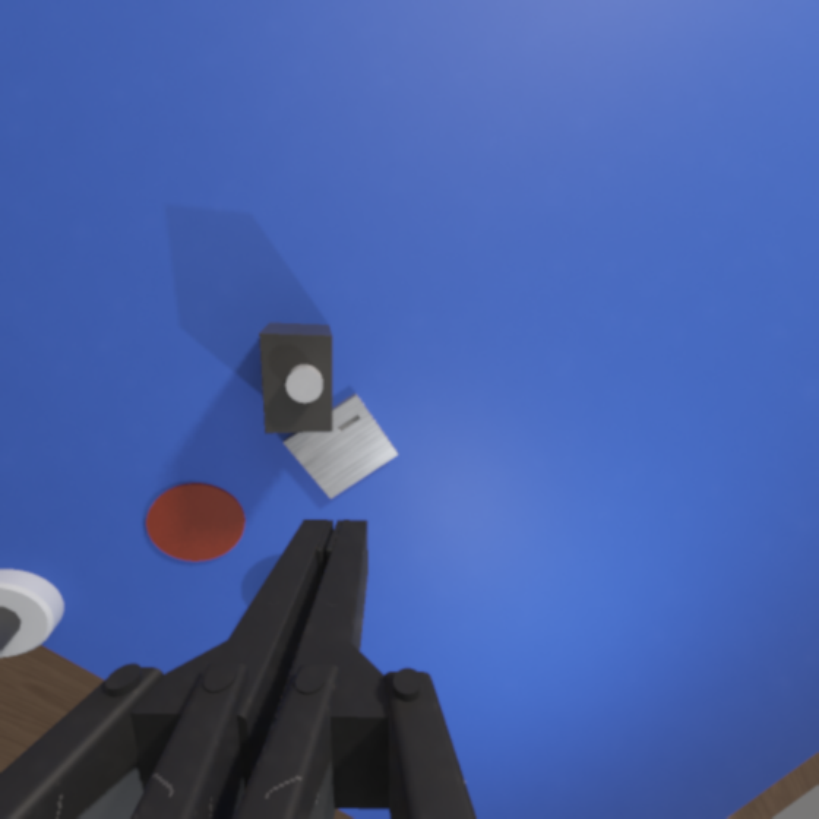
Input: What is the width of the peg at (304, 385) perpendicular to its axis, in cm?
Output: 2.7 centimeters
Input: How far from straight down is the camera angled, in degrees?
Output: 23°
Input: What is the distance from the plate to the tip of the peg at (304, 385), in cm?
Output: 1.4 centimeters
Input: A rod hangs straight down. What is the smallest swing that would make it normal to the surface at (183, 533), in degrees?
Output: 0°
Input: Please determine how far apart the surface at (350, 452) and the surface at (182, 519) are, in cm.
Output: 18.2 centimeters
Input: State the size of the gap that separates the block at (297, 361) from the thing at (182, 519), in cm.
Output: 10.4 centimeters
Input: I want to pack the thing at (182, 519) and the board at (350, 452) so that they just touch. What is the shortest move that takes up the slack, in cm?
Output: 7.8 centimeters
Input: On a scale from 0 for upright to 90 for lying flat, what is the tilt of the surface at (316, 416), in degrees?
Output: 90°
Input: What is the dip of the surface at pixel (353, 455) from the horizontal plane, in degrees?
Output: 0°
